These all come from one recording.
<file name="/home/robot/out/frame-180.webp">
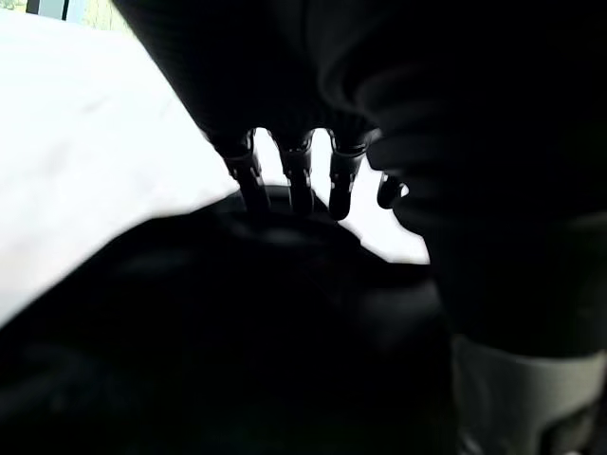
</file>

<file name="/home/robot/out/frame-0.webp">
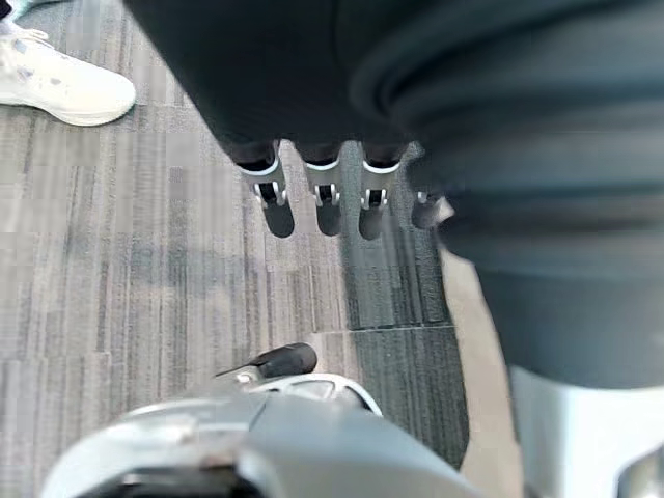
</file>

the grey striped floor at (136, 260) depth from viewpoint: 19.2 inches
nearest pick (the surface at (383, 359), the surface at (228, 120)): The surface at (228, 120)
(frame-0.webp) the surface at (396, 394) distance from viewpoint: 20.5 inches
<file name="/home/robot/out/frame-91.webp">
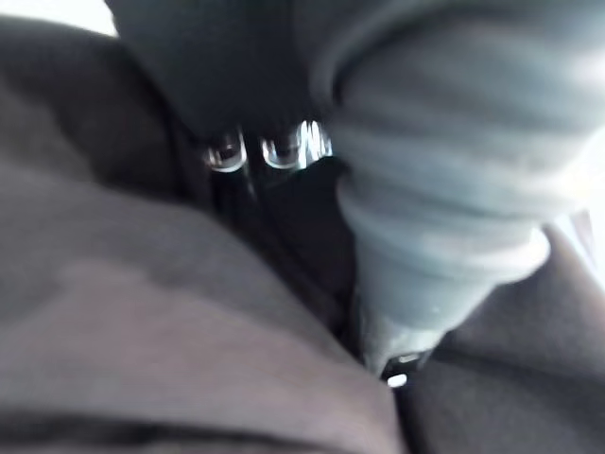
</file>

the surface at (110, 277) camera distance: 3.2 inches
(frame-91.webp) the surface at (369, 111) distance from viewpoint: 2.4 inches
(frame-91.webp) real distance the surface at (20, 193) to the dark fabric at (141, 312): 2.1 inches
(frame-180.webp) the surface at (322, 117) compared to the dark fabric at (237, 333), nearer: The surface at (322, 117)
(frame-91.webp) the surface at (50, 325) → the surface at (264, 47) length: 3.5 inches
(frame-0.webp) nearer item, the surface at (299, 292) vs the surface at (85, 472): The surface at (85, 472)
